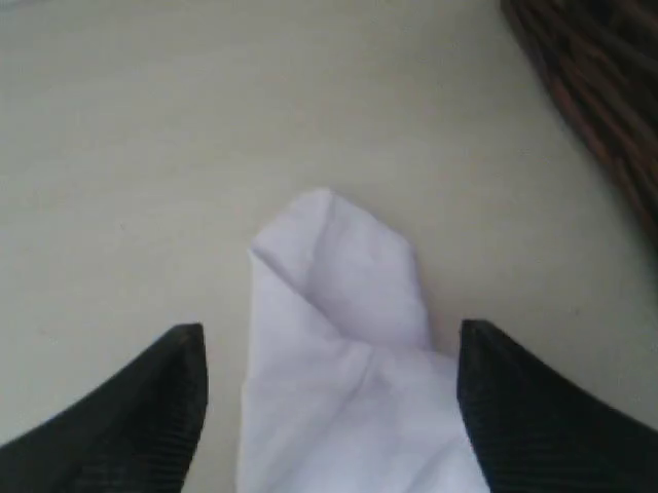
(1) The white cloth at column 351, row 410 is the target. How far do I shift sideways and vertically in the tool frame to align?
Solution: Aligning the claw with the white cloth at column 351, row 410 in gripper coordinates takes 7 millimeters to the right and 58 millimeters down.
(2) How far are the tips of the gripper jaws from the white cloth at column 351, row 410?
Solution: Measured from the fingertips, the white cloth at column 351, row 410 is 78 millimeters away.
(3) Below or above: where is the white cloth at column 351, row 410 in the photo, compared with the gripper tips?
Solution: The white cloth at column 351, row 410 appears below the gripper tips in the photo.
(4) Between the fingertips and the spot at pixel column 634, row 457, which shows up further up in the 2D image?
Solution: The fingertips are further up in the 2D image.
